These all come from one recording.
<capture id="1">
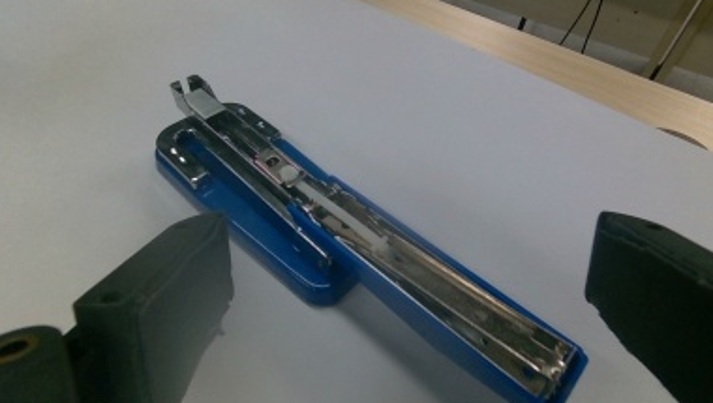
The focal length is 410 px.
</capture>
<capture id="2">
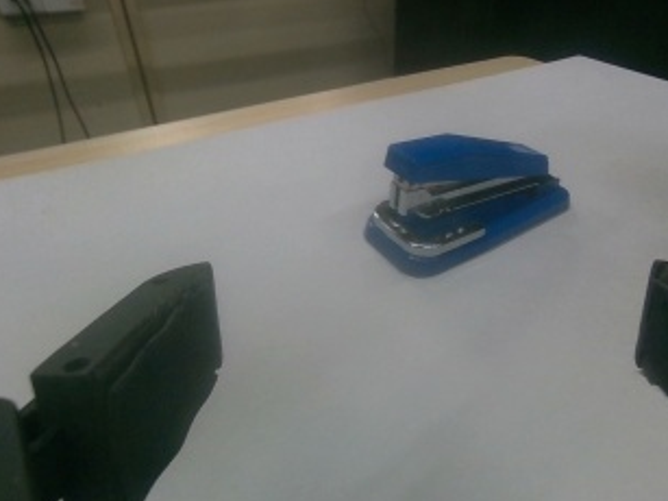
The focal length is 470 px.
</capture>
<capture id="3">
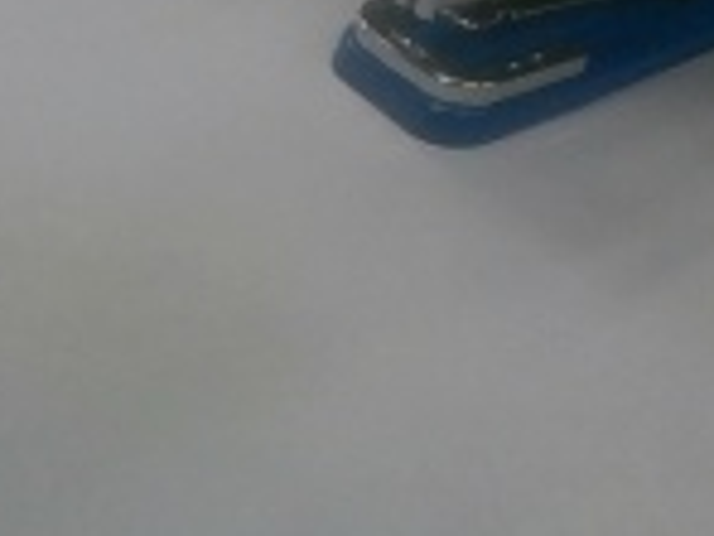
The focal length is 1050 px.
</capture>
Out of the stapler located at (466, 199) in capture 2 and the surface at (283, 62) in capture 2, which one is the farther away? The surface at (283, 62) in capture 2
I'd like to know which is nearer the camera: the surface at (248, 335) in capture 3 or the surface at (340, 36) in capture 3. The surface at (248, 335) in capture 3
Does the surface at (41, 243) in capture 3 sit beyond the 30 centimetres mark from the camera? Nope
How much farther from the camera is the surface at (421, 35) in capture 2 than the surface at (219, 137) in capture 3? 109.6 centimetres
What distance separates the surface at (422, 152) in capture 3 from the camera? About 27.8 centimetres
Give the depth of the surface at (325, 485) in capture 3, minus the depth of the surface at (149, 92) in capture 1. -7.2 centimetres
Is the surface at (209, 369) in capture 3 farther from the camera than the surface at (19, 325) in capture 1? Yep
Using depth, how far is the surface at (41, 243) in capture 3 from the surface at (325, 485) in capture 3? About 8.9 centimetres
